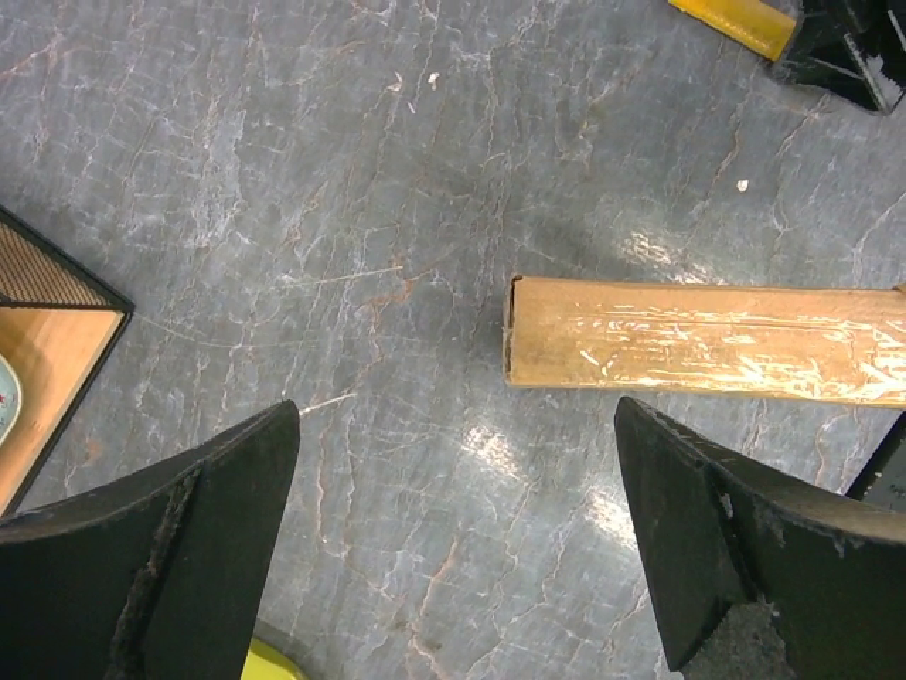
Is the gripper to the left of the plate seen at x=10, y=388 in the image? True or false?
False.
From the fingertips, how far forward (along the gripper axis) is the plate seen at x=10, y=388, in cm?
About 13.0 centimetres, forward only.
